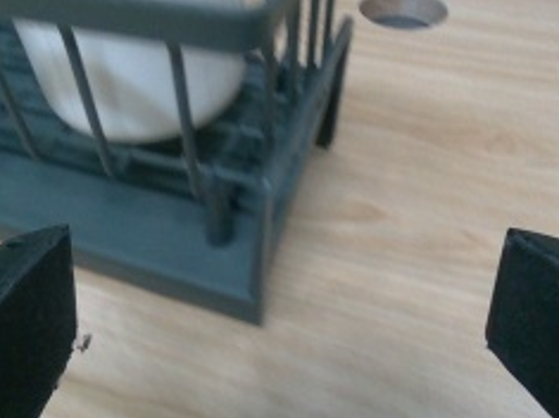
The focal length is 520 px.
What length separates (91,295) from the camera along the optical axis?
0.17 metres

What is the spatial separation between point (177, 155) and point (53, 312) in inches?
4.03

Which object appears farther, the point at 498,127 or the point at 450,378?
the point at 498,127

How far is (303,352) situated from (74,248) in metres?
0.08

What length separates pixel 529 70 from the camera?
26.8cm

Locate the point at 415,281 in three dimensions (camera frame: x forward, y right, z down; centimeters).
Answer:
(17.9, 4.5, 2.5)

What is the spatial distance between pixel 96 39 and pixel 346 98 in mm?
139

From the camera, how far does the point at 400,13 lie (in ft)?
1.06

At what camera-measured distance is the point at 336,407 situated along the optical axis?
0.15 metres

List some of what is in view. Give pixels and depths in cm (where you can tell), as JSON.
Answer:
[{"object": "basket", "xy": [24, 191], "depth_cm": 18.0}, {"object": "white cup", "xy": [117, 43]}]

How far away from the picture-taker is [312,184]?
210mm

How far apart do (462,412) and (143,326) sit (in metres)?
0.10

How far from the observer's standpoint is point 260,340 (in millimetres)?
161

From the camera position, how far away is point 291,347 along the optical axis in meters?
0.16

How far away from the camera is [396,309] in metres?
0.17

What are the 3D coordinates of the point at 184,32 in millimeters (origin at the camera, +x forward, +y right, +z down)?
(99, -18, -34)

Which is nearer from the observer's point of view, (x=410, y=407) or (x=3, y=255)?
(x=3, y=255)

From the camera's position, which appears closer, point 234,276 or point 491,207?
point 234,276
